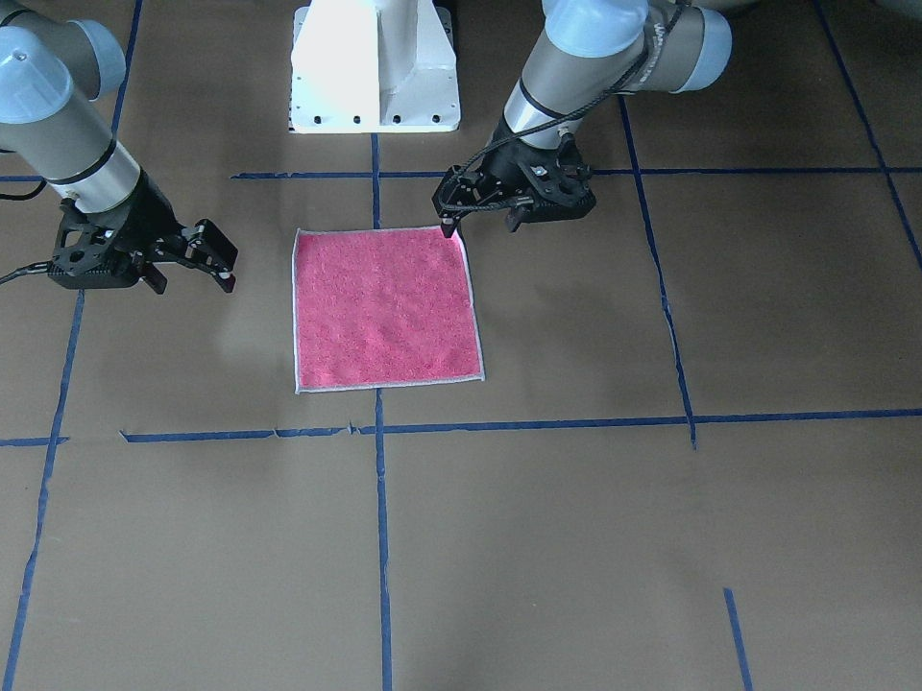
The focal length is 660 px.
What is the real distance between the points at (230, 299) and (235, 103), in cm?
35.0
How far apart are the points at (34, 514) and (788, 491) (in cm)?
90.9
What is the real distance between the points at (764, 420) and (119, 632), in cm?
81.5
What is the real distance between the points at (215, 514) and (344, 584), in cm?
17.4
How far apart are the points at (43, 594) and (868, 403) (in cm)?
104.4
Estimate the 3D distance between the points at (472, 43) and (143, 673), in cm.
102.8
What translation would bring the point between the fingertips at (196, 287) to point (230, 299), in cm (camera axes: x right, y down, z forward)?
0.8, 0.6, 11.3
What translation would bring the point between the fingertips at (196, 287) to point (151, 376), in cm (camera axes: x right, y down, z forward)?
-7.8, 10.8, 6.0
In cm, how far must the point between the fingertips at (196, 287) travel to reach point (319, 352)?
17.6
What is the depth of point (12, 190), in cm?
96.2
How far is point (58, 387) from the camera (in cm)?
84.1
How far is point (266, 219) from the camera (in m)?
0.959
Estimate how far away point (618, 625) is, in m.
0.753
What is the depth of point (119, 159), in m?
0.607
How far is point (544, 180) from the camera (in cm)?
65.2
